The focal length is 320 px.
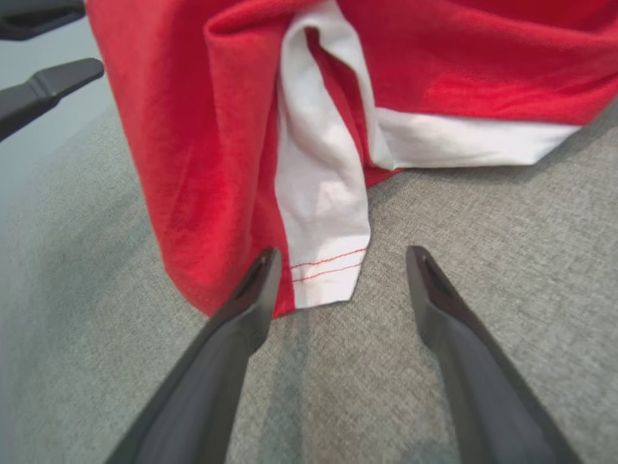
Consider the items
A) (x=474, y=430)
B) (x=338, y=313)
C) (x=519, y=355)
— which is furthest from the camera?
(x=338, y=313)

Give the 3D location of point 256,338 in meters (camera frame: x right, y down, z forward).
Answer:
(-0.014, 0.028, 0.085)

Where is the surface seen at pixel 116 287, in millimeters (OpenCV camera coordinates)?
(-99, 28, 169)

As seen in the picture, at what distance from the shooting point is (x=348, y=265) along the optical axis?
4.53 inches

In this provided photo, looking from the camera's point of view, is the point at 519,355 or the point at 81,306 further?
the point at 81,306

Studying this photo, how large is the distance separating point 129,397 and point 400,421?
10.7cm

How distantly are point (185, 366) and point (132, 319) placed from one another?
10.1 centimetres

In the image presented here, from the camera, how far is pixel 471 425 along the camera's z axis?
60mm

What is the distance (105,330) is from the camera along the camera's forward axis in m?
0.15

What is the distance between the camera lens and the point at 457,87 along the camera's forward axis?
0.10 m

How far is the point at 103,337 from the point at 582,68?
219 mm

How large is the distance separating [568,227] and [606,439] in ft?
0.20

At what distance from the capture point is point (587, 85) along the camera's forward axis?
9.7 centimetres

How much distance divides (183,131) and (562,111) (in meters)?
0.12

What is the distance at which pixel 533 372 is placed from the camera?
7.9 centimetres

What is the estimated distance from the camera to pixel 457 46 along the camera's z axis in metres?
0.10

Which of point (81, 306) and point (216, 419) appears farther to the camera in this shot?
point (81, 306)

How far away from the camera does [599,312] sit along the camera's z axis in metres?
0.08

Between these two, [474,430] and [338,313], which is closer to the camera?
[474,430]

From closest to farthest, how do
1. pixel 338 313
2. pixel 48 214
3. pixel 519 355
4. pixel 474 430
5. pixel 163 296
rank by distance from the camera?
pixel 474 430
pixel 519 355
pixel 338 313
pixel 163 296
pixel 48 214

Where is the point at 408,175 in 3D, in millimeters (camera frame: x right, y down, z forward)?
(43, -24, 133)

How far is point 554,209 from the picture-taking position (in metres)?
0.10

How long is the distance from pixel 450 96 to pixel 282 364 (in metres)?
0.11
